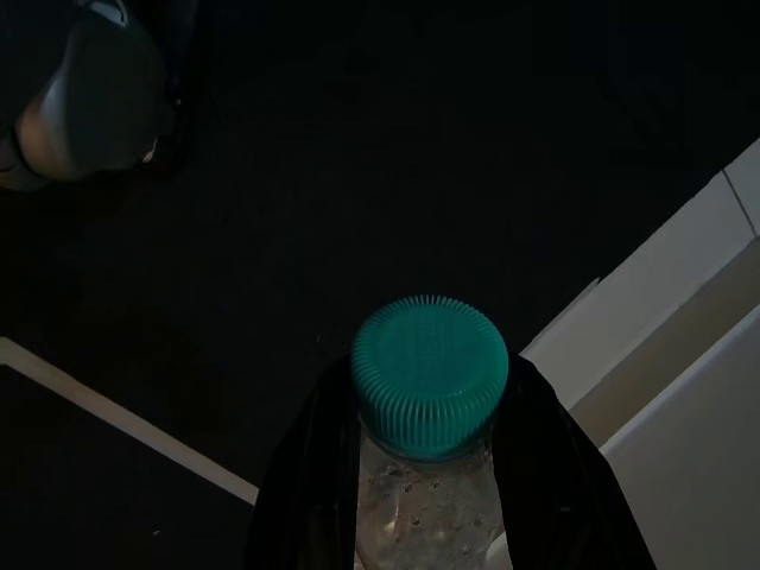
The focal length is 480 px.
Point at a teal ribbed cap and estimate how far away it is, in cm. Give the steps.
Position in the image: (429, 356)
Edges: (429, 296), (429, 458)
Size in pixels = 458 - 296 = 162 px
Actual size ~ 2.9 cm
Distance = focal length * actual size / size in pixels = 480 * 2.9 / 162 = 8.6 cm
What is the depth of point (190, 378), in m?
0.581
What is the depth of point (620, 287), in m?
0.658
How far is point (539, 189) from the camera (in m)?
0.590
